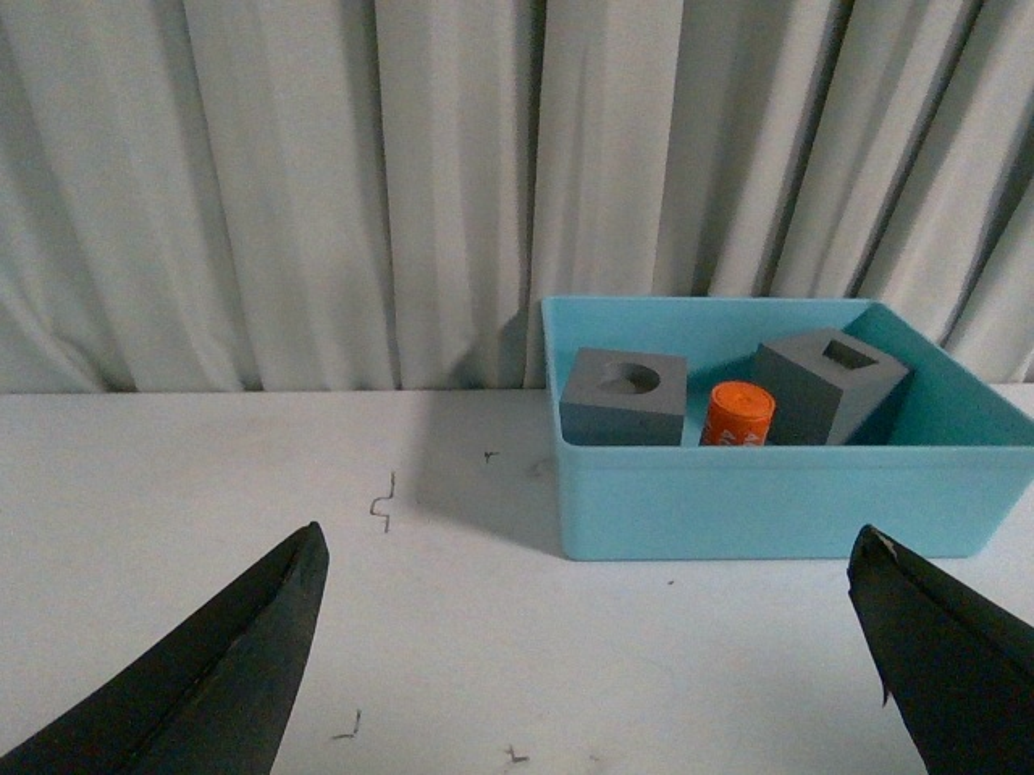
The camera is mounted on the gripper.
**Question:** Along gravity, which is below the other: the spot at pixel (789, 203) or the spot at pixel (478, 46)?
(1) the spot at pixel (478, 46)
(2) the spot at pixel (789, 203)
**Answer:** 2

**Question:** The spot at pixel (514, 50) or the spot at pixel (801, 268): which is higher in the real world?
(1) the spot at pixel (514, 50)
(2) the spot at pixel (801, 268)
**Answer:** 1

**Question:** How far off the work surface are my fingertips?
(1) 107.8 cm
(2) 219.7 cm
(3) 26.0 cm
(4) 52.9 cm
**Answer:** 3

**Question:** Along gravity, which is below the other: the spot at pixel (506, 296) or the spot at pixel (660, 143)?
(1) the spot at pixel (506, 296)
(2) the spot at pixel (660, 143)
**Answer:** 1

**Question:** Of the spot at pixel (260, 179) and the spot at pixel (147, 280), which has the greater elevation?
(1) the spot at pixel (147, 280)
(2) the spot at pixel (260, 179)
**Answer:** 2

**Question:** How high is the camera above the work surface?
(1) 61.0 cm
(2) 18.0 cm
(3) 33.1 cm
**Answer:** 3

